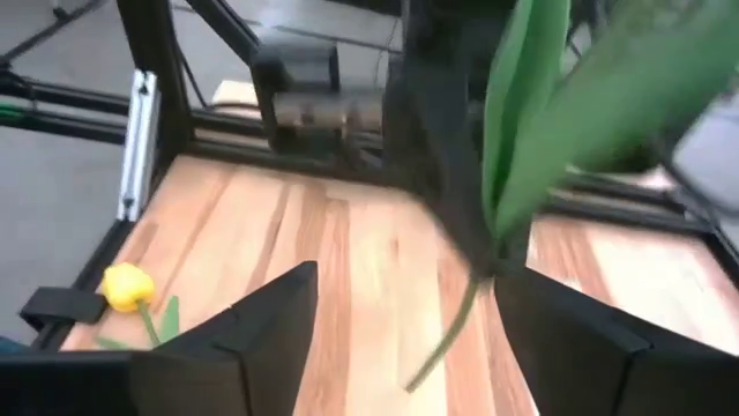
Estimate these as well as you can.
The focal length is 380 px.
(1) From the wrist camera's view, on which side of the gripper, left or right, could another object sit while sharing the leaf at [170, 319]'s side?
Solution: left
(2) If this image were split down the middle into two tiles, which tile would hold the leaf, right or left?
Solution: left
